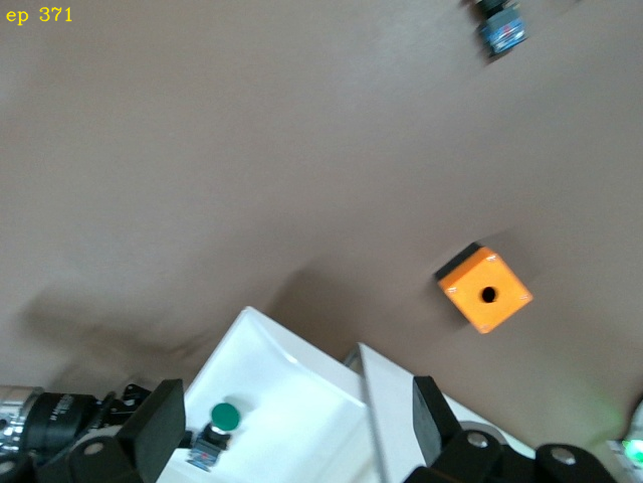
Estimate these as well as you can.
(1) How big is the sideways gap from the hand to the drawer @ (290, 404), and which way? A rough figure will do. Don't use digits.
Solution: Left: three centimetres
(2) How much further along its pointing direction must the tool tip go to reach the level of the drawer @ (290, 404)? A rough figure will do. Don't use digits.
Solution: Thirty-one centimetres
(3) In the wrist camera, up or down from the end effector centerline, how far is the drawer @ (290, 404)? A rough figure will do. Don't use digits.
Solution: Down: eighteen centimetres
